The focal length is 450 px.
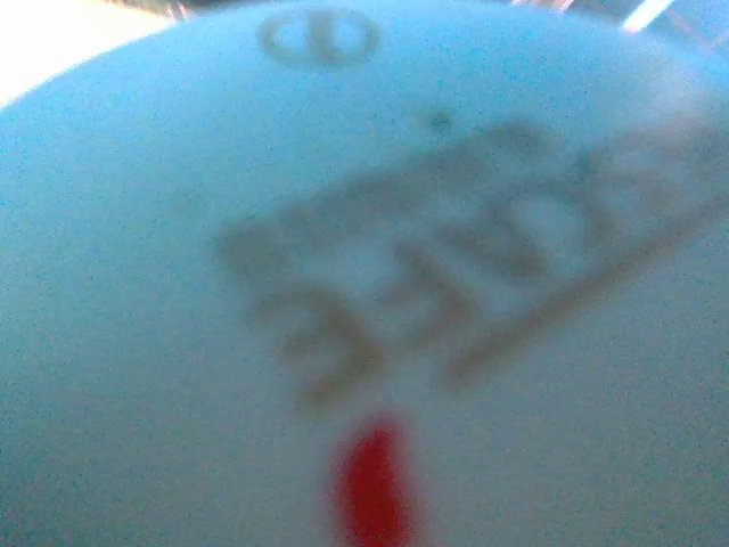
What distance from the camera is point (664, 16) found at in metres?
0.384
